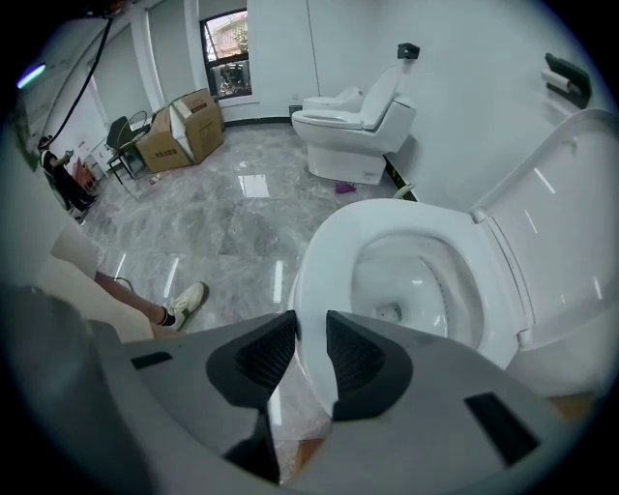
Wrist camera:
what is distance of the shoe at x=187, y=300 to the camera
No need to be exact. 53 centimetres
How far does the point at x=264, y=282 lie from the point of view of this shot? No need to be exact. 65 centimetres
Between the point at x=304, y=205 and the point at x=384, y=309, which is at greater depth? the point at x=304, y=205
is the camera less than 85 centimetres away from the point at x=285, y=295 yes
Tell me the distance from the viewpoint to the point at x=359, y=160. No need to be exact. 96 centimetres
